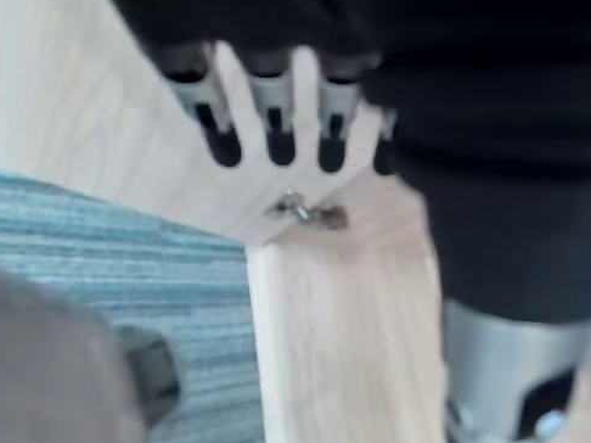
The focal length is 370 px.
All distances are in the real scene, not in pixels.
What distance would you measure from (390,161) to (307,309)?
47.0 cm

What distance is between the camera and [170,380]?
10.3 cm

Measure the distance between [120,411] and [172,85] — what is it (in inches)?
3.16

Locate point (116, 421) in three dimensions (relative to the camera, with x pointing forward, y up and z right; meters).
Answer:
(0.072, -0.040, -0.035)

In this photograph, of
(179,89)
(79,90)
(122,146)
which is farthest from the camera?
(122,146)

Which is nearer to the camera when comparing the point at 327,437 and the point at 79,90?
the point at 79,90

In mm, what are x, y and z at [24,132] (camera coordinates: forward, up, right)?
(337, 73, -226)

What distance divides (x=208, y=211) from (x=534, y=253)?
418 mm

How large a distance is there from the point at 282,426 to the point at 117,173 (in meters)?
0.35

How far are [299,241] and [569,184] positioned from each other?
0.49 metres

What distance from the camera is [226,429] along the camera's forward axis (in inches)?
17.57

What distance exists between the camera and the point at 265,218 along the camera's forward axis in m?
0.45

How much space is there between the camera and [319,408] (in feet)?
1.49

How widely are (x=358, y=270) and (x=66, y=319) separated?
54.0 centimetres

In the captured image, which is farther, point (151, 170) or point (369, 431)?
point (369, 431)

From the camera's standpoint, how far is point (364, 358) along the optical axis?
1.713 ft

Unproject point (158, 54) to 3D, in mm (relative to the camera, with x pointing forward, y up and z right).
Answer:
(83, 34, -28)

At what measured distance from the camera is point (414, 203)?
436mm

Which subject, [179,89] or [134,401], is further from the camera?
[179,89]

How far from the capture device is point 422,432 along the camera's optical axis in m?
0.53

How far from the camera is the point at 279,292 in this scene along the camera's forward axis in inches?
19.53

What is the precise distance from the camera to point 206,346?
1.564 ft

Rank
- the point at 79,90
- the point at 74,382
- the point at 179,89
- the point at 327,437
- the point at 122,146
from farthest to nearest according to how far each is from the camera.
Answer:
the point at 327,437 > the point at 122,146 > the point at 79,90 > the point at 179,89 > the point at 74,382
